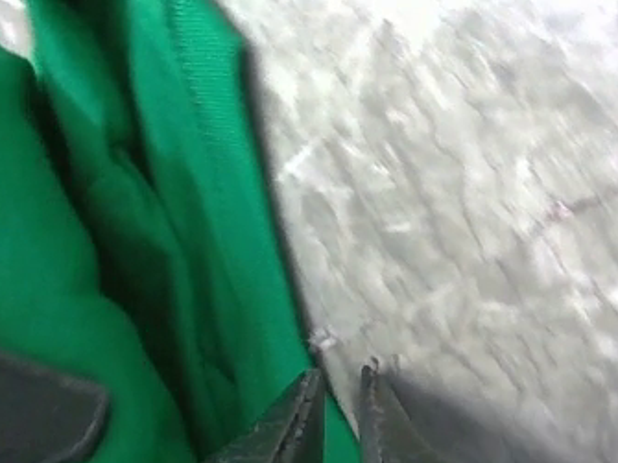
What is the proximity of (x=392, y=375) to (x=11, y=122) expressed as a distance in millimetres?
98

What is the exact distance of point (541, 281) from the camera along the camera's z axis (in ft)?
0.36

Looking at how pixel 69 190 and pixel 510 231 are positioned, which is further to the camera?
pixel 69 190

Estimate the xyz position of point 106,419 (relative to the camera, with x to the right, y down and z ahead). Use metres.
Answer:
(-0.042, 0.039, 0.151)

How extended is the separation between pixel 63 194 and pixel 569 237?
0.11 meters

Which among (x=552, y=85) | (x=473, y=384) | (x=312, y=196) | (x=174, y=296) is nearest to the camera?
(x=552, y=85)

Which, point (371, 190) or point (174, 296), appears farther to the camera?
point (174, 296)

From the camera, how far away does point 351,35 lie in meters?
0.13

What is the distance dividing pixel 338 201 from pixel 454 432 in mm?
50

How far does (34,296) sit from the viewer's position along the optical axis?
152 mm

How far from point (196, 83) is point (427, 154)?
6.1 cm

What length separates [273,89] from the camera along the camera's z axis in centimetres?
15.4

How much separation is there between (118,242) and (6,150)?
3.2cm

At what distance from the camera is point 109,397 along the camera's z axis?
0.15 m

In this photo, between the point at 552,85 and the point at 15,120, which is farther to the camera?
the point at 15,120

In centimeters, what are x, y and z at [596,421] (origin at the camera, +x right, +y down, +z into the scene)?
(4.5, 3.0, 10.8)

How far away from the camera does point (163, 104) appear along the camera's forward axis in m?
0.17

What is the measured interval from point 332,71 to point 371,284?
41 millimetres

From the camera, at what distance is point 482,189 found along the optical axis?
11.7 centimetres

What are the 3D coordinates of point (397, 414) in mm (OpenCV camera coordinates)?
(14, 30, 115)

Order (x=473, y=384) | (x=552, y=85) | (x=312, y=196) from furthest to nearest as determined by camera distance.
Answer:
(x=312, y=196) > (x=473, y=384) > (x=552, y=85)

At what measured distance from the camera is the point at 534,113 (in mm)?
107

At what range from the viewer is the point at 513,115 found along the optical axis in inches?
4.30
